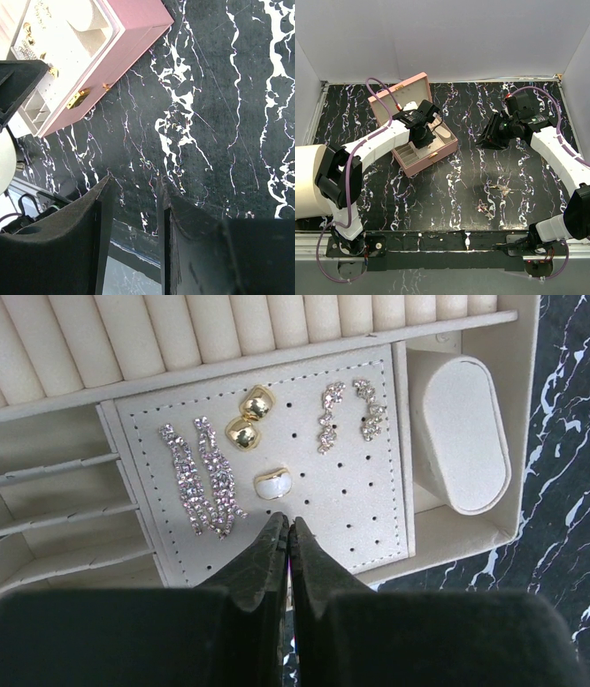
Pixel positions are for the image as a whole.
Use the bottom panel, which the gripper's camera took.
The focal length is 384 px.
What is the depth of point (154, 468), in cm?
13.5
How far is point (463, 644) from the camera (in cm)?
3.1
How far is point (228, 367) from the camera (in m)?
0.129
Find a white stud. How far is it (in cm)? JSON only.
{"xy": [273, 484], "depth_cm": 14.4}
